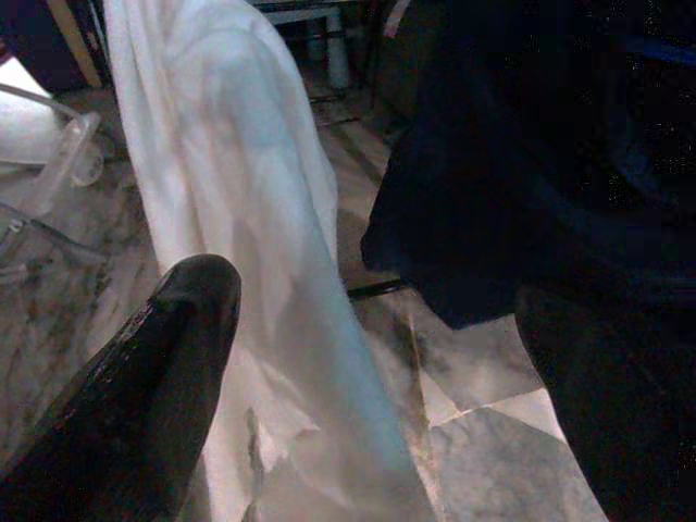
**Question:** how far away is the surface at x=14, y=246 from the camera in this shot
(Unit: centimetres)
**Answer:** 97.7 centimetres

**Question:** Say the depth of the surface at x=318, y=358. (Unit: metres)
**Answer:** 0.126 metres

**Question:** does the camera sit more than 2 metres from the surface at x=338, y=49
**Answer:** no

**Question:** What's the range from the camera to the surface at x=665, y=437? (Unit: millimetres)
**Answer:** 60 millimetres

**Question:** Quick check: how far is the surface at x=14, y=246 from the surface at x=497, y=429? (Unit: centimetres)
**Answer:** 108.5 centimetres

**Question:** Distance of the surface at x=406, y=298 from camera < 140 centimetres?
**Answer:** yes

